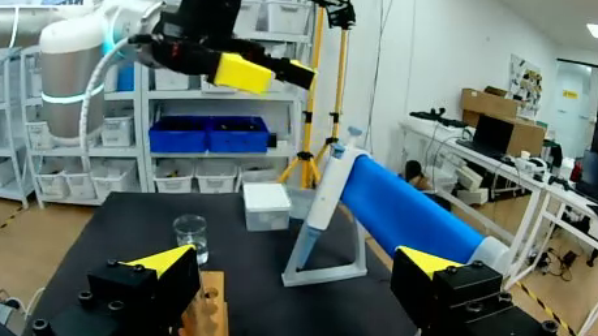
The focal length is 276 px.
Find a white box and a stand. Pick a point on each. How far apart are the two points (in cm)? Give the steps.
White box: at (268, 205), depth ≈ 62.5 cm
Stand: at (409, 215), depth ≈ 23.7 cm
Offset across the image ≈ 18.4 cm
Depth offset = 62.5 - 23.7 = 38.8 cm
Distance = √(offset across the image² + depth offset²) = √(18.4² + 38.8²) = 42.9 cm
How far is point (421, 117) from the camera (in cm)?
225.2
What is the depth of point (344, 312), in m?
0.40
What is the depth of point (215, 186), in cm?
199.6
